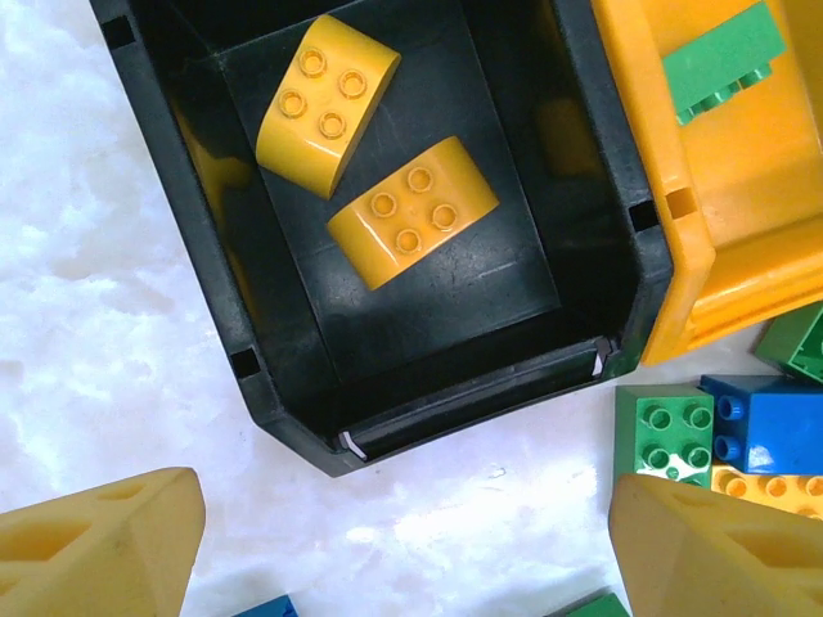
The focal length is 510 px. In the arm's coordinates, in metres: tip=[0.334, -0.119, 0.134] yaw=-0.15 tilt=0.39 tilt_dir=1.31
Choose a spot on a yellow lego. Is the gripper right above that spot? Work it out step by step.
Yellow lego: pixel (338, 76)
Where the gripper would land: (395, 396)
Offset right in the image: about -0.020 m
Offset up in the image: about 0.114 m
Image right, in the arm's axes = (cos(yaw), sin(yaw)) = (cos(-0.15), sin(-0.15)) = (0.989, -0.149)
Image up, in the arm's axes = (-sin(yaw), cos(yaw)) = (0.149, 0.989)
Move = offset right * image right + offset up * image up = -0.020 * (0.989, -0.149) + 0.114 * (0.149, 0.989) = (-0.003, 0.116) m
Goal = tip + move = (0.334, -0.119) + (-0.003, 0.116) = (0.331, -0.003) m
Distance to move = sqrt((-0.003)^2 + 0.116^2) = 0.116 m
Lined up (within 0.02 m)? 0.116 >= 0.02, so no
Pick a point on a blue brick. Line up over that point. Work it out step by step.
Blue brick: pixel (767, 417)
Where the gripper would land: (395, 396)
Offset right in the image: about 0.139 m
Offset up in the image: about -0.010 m
Image right, in the arm's axes = (cos(yaw), sin(yaw)) = (cos(-0.15), sin(-0.15)) = (0.989, -0.149)
Image up, in the arm's axes = (-sin(yaw), cos(yaw)) = (0.149, 0.989)
Move = offset right * image right + offset up * image up = 0.139 * (0.989, -0.149) + (-0.010) * (0.149, 0.989) = (0.136, -0.031) m
Goal = tip + move = (0.334, -0.119) + (0.136, -0.031) = (0.470, -0.150) m
Distance to move = sqrt(0.136^2 + (-0.031)^2) = 0.139 m
Lined up before moving (within 0.02 m)? 0.139 >= 0.02, so no
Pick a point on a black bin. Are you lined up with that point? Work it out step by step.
Black bin: pixel (535, 307)
Where the gripper would land: (395, 396)
Offset right in the image: about 0.059 m
Offset up in the image: about 0.029 m
Image right, in the arm's axes = (cos(yaw), sin(yaw)) = (cos(-0.15), sin(-0.15)) = (0.989, -0.149)
Image up, in the arm's axes = (-sin(yaw), cos(yaw)) = (0.149, 0.989)
Move = offset right * image right + offset up * image up = 0.059 * (0.989, -0.149) + 0.029 * (0.149, 0.989) = (0.063, 0.020) m
Goal = tip + move = (0.334, -0.119) + (0.063, 0.020) = (0.397, -0.099) m
Distance to move = sqrt(0.063^2 + 0.020^2) = 0.066 m
Lined up (within 0.02 m)? 0.066 >= 0.02, so no
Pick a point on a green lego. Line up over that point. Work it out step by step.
Green lego: pixel (729, 58)
Where the gripper would land: (395, 396)
Offset right in the image: about 0.114 m
Offset up in the image: about 0.116 m
Image right, in the arm's axes = (cos(yaw), sin(yaw)) = (cos(-0.15), sin(-0.15)) = (0.989, -0.149)
Image up, in the arm's axes = (-sin(yaw), cos(yaw)) = (0.149, 0.989)
Move = offset right * image right + offset up * image up = 0.114 * (0.989, -0.149) + 0.116 * (0.149, 0.989) = (0.130, 0.098) m
Goal = tip + move = (0.334, -0.119) + (0.130, 0.098) = (0.464, -0.021) m
Distance to move = sqrt(0.130^2 + 0.098^2) = 0.163 m
Lined up before moving (within 0.02 m)? 0.163 >= 0.02, so no
